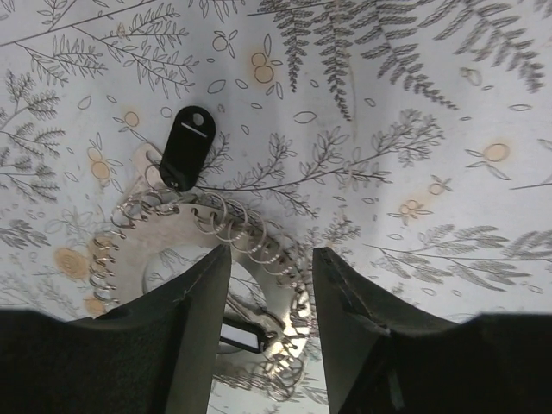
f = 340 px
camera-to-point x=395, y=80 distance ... 5in
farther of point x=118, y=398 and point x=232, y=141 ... Point x=232, y=141
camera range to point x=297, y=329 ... 8in
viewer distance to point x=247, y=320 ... 9in
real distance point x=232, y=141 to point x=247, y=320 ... 5in
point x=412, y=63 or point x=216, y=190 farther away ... Point x=216, y=190
